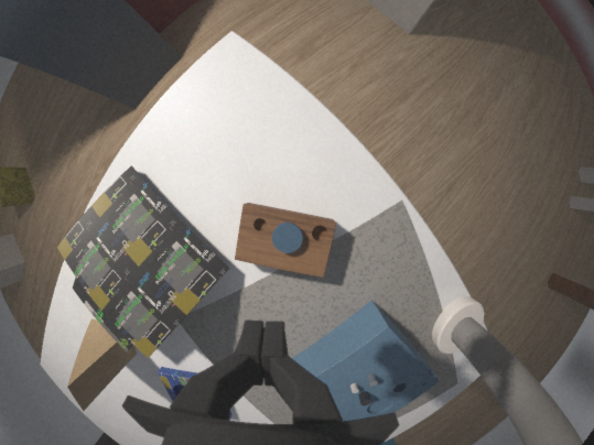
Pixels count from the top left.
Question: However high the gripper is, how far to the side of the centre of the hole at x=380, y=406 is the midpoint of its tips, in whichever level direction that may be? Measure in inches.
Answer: 9

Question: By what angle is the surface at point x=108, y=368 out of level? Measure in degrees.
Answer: 90

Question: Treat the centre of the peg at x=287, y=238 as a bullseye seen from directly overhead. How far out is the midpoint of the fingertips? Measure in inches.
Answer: 1

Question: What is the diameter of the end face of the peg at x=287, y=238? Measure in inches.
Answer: 1

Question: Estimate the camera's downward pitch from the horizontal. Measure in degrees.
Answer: 82

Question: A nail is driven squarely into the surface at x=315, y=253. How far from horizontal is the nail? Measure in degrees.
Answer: 90

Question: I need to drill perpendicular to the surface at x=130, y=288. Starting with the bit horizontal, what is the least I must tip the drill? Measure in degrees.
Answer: 62

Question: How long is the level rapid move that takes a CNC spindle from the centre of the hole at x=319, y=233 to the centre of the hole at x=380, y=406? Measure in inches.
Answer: 10

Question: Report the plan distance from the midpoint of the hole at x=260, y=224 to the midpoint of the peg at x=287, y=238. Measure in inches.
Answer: 1

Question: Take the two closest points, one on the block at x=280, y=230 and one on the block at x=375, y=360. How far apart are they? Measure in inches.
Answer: 3

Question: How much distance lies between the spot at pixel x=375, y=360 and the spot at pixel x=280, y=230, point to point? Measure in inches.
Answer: 7

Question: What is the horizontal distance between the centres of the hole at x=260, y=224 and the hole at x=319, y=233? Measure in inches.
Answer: 2

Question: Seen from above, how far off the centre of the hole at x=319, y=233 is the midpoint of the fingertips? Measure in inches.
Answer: 2

